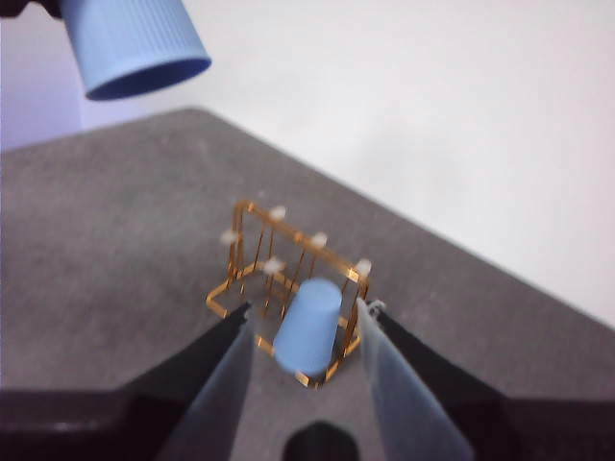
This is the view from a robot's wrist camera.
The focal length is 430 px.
- the point at (129, 317) range from camera (millimetres): 626
- depth at the bench seen at (107, 241) (millimetres): 732
- distance from camera to the point at (242, 133) (millimetres): 1125
- the point at (459, 100) observed depth (millimetres): 807
- camera-to-point at (306, 256) distance (millimetres): 800
